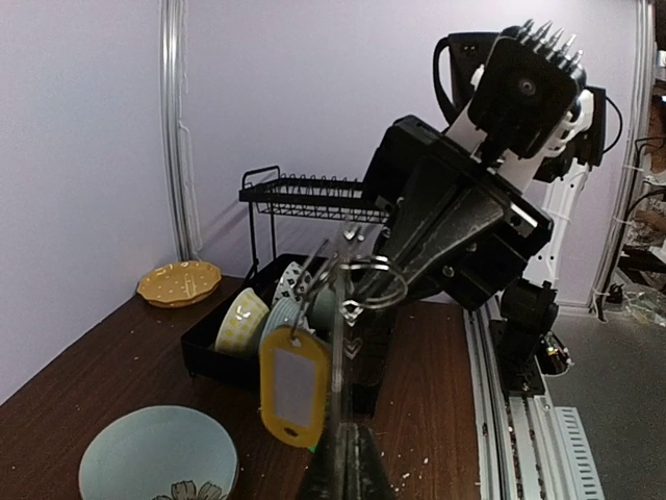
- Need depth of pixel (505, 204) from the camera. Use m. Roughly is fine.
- 0.14 m
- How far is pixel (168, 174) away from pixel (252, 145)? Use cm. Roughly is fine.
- 24 cm
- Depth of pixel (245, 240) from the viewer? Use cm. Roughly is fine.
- 82 cm
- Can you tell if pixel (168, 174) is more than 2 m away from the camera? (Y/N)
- N
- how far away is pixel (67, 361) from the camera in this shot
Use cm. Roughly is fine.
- 47 cm
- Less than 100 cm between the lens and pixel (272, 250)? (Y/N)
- Y
